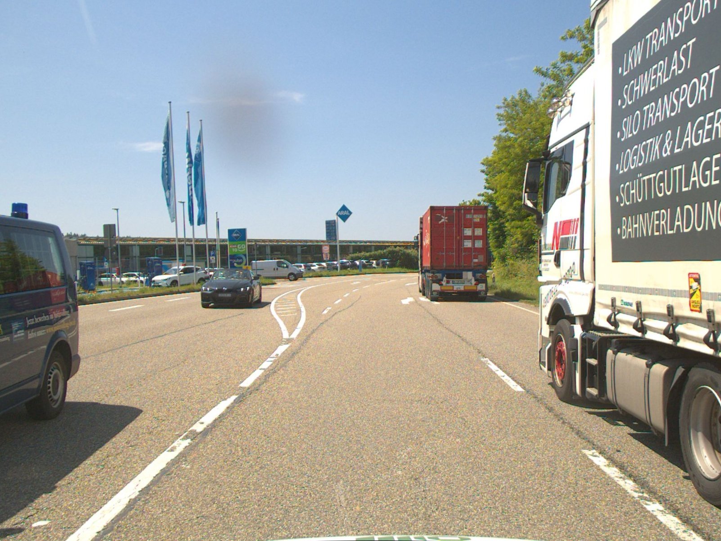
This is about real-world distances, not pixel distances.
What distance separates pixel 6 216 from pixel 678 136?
219 inches

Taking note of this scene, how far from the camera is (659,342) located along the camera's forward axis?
549cm

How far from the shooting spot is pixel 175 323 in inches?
757

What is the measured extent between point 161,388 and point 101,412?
5.31 feet

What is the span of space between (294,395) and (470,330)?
1009 cm

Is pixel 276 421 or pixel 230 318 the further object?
pixel 230 318

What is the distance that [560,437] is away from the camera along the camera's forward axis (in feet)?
22.0

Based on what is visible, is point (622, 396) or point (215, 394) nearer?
point (622, 396)

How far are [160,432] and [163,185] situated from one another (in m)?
36.9

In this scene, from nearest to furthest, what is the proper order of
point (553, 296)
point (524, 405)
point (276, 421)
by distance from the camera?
1. point (276, 421)
2. point (524, 405)
3. point (553, 296)

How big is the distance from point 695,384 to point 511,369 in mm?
5930

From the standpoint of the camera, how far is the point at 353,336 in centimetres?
1611

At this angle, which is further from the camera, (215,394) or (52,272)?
(215,394)

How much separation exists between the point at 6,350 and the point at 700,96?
18.6 ft

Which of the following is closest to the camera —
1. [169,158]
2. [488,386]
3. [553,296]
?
[553,296]

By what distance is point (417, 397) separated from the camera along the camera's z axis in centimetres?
855

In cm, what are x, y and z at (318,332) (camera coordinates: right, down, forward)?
(-100, 139, 1732)

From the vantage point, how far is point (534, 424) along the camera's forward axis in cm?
729

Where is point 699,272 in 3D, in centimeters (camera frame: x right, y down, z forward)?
(225, 1, 480)

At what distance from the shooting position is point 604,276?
698 cm

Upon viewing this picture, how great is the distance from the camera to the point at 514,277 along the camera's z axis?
156 feet

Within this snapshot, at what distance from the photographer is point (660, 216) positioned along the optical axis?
17.6 feet

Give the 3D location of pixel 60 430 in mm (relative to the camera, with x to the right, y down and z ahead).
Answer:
(-2750, 1399, 6730)
